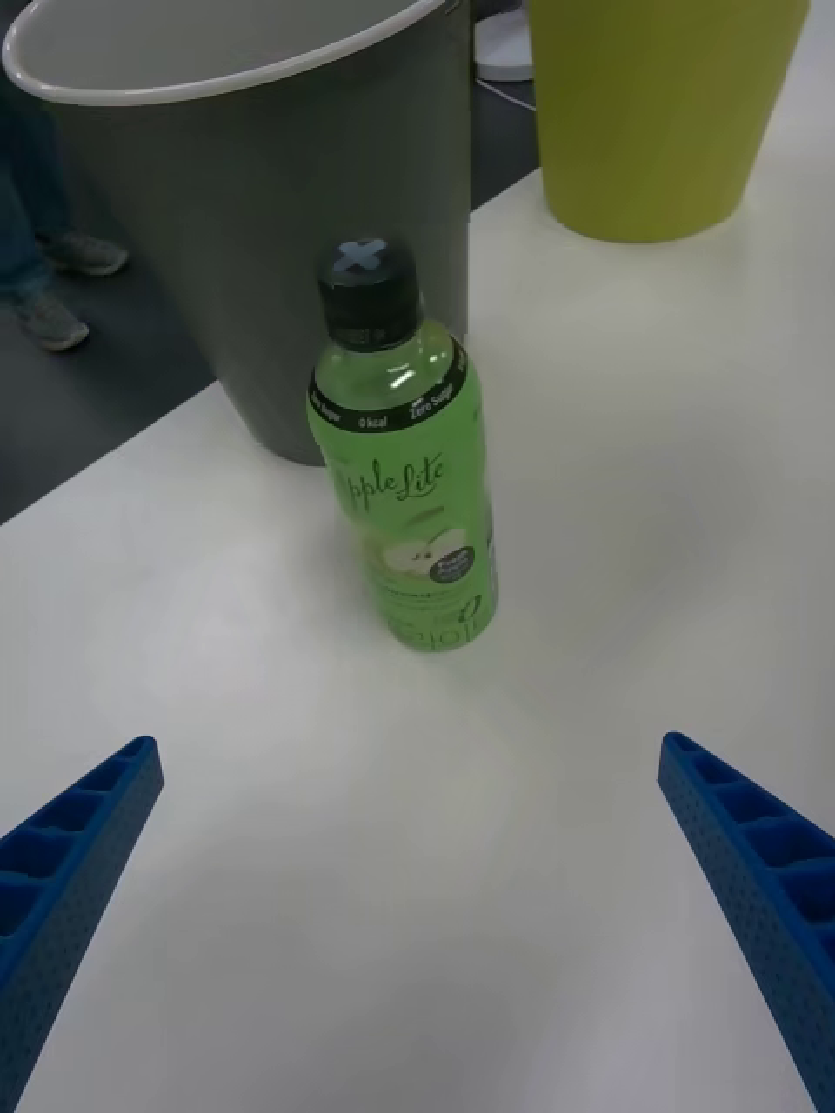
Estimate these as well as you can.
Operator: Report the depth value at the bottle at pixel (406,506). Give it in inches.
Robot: It's 9.9 in away.
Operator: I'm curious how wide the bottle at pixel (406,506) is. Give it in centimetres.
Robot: Looks like 5.9 cm.
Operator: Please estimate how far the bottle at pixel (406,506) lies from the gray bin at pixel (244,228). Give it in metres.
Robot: My estimate is 0.144 m.
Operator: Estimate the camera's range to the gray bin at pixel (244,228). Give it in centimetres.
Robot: Close to 28.8 cm.
